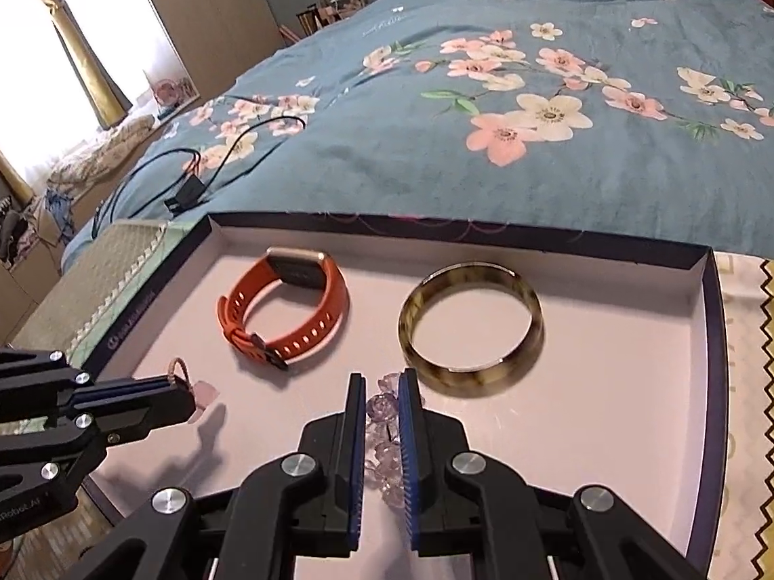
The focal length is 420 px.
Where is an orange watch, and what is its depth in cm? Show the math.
Pixel: (302, 268)
Edges: (240, 351), (331, 259)
Size in pixels = sqrt((331 - 240)^2 + (351 - 259)^2) = 129 px
Real size ≈ 6.3 cm
Depth = focal length * real size / size in pixels = 420 * 6.3 / 129 = 20.5 cm
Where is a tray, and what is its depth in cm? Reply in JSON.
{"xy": [622, 400], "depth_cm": 13.3}
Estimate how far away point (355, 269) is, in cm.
22.8
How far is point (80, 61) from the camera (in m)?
1.684
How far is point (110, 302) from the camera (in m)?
0.304
